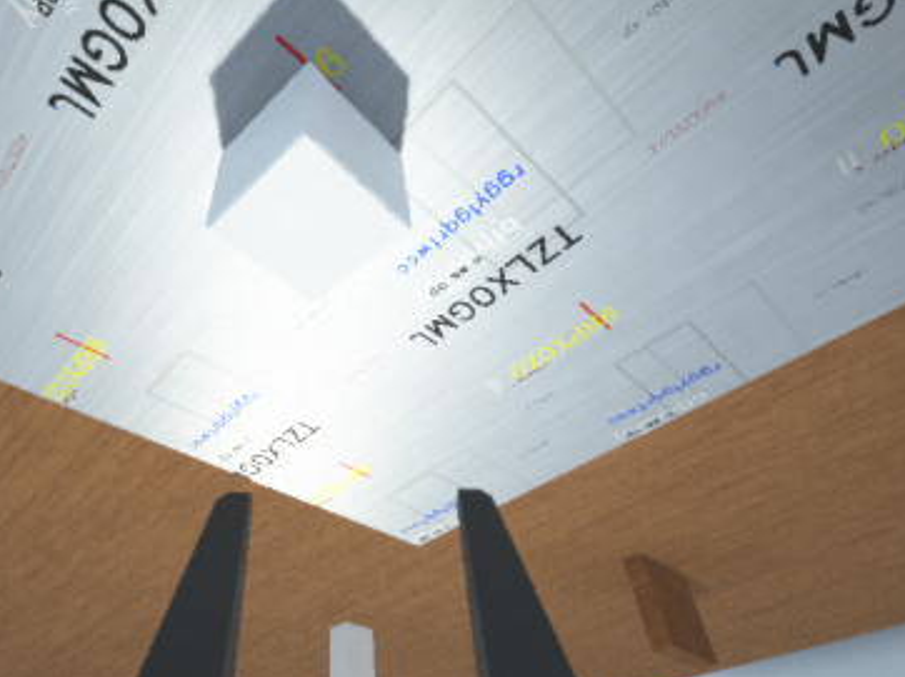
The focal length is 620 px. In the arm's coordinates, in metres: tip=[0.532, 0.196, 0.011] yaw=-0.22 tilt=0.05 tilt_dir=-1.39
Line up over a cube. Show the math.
Cube: pixel (311, 188)
Spot straight below the gripper: (346, 209)
Gap right in the image ≈ -0.010 m
Gap up in the image ≈ 0.007 m
Image right, in the arm's axes = (cos(yaw), sin(yaw)) = (cos(-0.22), sin(-0.22)) = (0.976, -0.218)
Image up, in the arm's axes = (-sin(yaw), cos(yaw)) = (0.218, 0.976)
Move = gap right × image right + gap up × image up = -0.010 × (0.976, -0.218) + 0.007 × (0.218, 0.976) = (-0.008, 0.009) m
Target = tip + move = (0.532, 0.196) + (-0.008, 0.009) = (0.524, 0.205) m
Length of the move = √((-0.008)² + 0.009²) = 0.012 m
Lined up before moving (within 0.02 m)? 0.012 < 0.02, so yes
